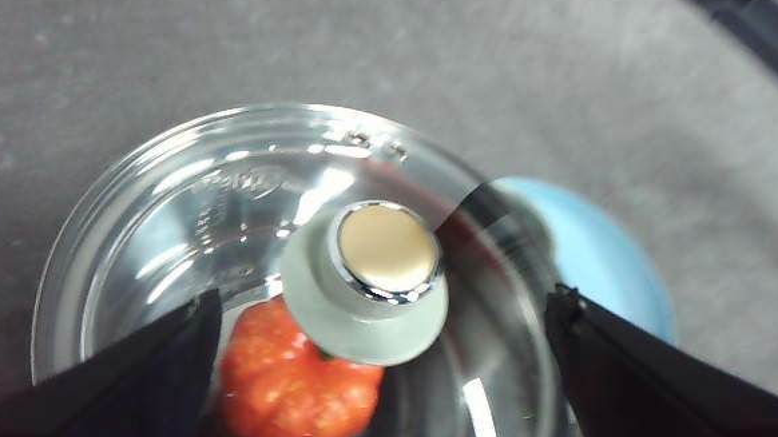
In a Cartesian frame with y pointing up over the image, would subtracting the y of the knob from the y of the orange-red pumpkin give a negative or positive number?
negative
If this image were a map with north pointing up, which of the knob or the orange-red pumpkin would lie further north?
the knob
